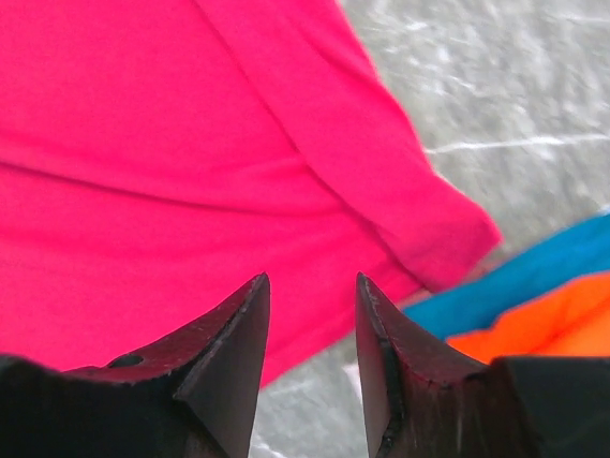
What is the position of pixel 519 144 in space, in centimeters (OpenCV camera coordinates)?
(14.0, -5.5, 26.9)

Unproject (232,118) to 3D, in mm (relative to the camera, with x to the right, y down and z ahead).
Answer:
(-41, -62, 240)

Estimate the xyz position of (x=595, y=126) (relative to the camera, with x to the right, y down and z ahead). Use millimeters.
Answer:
(197, -70, 274)

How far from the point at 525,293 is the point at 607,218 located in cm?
7.0

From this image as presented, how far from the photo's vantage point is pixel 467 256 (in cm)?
23.7

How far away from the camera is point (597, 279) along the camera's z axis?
0.21 meters

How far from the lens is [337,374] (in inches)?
10.79

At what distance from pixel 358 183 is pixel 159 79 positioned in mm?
123

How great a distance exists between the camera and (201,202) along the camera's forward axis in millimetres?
238

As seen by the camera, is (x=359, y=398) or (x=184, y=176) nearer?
(x=184, y=176)

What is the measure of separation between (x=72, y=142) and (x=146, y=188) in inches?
1.76

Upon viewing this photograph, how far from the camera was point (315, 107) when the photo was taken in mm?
237

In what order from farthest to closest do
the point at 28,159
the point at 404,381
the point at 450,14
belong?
the point at 450,14, the point at 28,159, the point at 404,381

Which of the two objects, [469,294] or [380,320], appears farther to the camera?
[469,294]

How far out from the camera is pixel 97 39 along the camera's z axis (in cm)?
22.5

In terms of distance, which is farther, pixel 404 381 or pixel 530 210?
pixel 530 210

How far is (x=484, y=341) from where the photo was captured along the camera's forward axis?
0.669 ft

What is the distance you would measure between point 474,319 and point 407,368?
177 millimetres

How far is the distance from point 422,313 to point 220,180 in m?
0.13

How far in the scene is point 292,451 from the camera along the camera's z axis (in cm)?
27.8

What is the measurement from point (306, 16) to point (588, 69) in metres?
0.19

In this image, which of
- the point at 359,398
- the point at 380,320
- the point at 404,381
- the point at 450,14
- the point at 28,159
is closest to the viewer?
the point at 404,381

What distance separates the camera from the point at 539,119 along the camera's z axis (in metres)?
0.27
